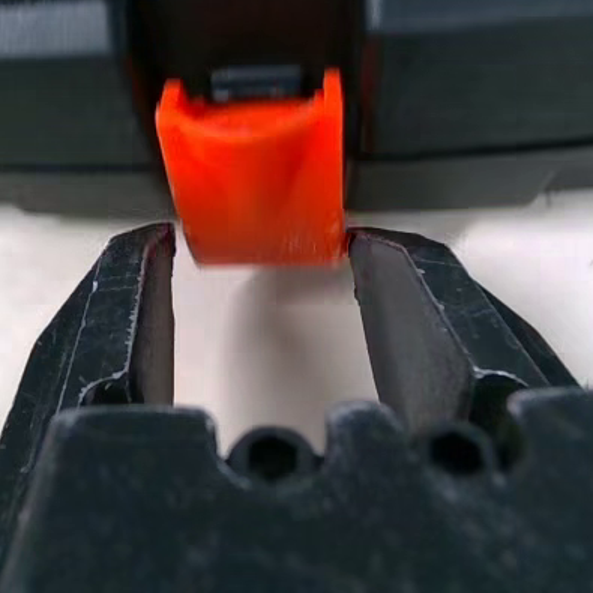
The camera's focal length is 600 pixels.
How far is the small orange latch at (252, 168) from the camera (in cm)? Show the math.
Physical size ~ 2.7 cm
Opposite edges: (166, 170), (340, 167)
Size in pixels = sqrt((340 - 166)**2 + (170 - 167)**2) = 174 px
Distance = focal length * physical size / size in pixels = 600 * 2.7 / 174 = 9.3 cm
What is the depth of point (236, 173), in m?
0.09
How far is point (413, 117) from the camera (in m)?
0.09
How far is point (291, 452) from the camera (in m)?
0.06
